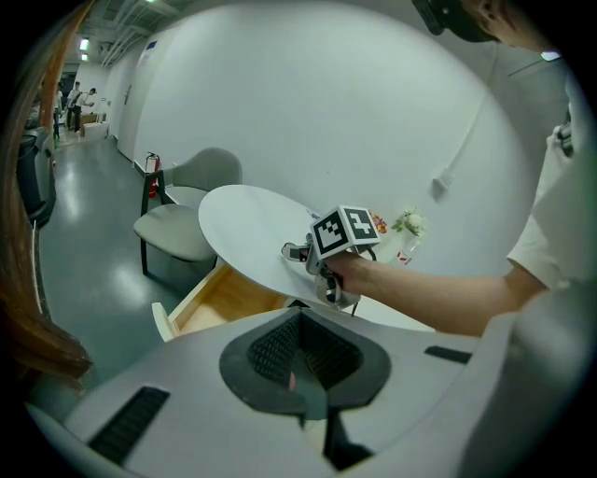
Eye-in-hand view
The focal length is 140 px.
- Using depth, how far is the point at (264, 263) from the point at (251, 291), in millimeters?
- 240 mm
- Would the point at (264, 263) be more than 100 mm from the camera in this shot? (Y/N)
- Y
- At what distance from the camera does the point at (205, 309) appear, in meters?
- 0.341 m
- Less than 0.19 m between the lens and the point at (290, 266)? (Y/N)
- N
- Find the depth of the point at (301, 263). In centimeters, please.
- 36.9 cm
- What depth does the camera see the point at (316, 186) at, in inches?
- 29.3 in
